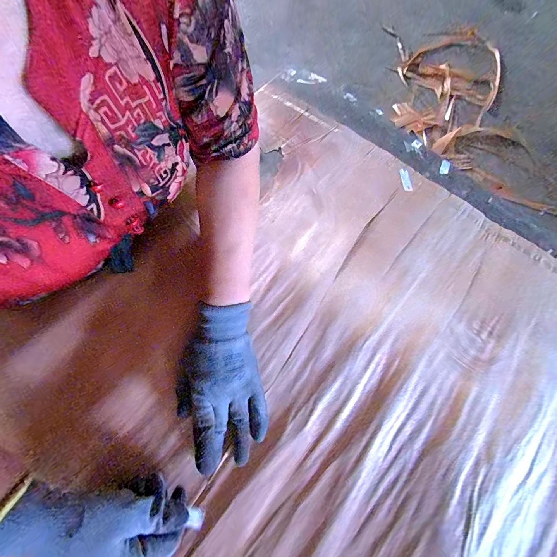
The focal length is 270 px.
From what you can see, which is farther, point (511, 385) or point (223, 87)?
point (511, 385)

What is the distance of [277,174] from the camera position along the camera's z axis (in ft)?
1.409

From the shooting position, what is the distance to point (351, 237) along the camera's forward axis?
39.9cm

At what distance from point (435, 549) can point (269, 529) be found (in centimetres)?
17.2

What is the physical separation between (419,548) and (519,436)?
0.171 meters

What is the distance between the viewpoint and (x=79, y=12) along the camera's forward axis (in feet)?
0.479

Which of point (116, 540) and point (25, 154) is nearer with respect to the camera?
point (25, 154)

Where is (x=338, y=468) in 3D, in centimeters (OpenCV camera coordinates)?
(6.7, 21.2, 30.2)

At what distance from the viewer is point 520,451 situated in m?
0.313

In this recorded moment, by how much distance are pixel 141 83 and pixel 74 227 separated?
0.393 feet

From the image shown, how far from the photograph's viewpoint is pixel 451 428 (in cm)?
31.8

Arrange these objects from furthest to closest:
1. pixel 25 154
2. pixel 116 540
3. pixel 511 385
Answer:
pixel 511 385
pixel 116 540
pixel 25 154

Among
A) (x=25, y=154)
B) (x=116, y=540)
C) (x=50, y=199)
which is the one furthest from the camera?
(x=116, y=540)

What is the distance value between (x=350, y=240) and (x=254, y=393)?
0.246 meters

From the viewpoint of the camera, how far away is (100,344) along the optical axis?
1.129 ft

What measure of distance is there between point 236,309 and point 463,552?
0.343 meters

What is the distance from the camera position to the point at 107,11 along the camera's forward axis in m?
0.154

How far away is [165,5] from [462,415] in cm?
47.5

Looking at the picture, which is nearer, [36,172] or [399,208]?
[36,172]

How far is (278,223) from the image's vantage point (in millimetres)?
397

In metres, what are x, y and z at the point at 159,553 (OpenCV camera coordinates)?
(-0.102, 0.237, 0.233)

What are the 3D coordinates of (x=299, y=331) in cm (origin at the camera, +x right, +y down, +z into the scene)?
(2.8, 7.0, 35.4)

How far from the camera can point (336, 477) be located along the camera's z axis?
0.300 metres
